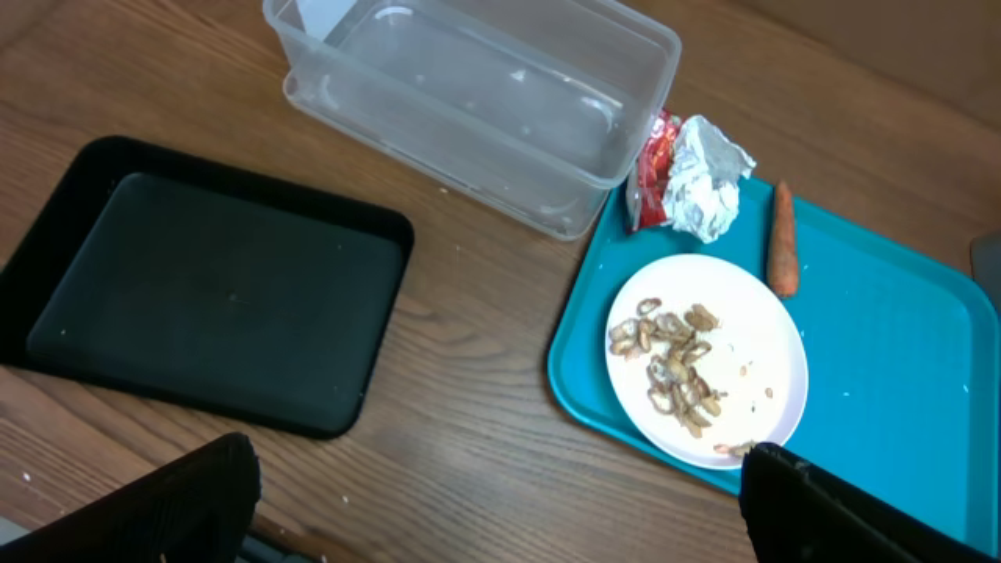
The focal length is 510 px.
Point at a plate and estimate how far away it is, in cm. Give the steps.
Pixel: (753, 368)
Endpoints: (656, 261), (745, 440)
Span in the image = √((745 - 656)² + (440 - 261)²) = 200 px
Actual span ≈ 17.1 cm
Distance = focal length · actual span / span in the image = 510 · 17.1 / 200 = 43.6 cm
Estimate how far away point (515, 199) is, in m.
0.46
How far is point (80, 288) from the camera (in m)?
0.39
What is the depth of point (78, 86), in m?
0.45
